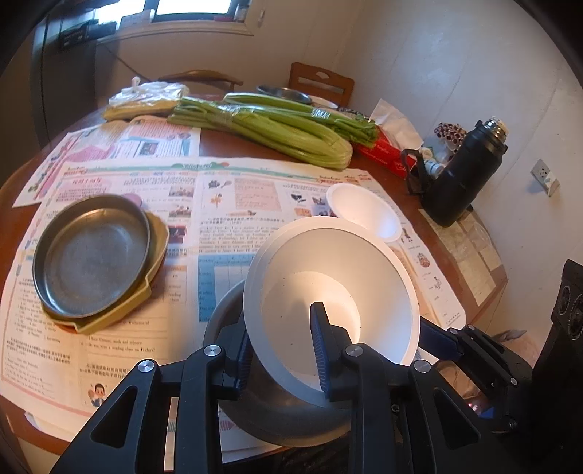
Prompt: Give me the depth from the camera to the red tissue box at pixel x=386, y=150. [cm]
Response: 48 cm

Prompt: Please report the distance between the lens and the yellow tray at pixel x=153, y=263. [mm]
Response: 163 mm

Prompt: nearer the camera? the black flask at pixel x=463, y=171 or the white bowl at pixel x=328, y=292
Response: the white bowl

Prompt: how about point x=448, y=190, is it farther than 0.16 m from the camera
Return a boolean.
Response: true

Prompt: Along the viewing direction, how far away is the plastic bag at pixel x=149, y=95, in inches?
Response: 14 in

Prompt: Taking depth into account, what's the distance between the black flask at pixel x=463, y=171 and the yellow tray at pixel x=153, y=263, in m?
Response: 0.54 m

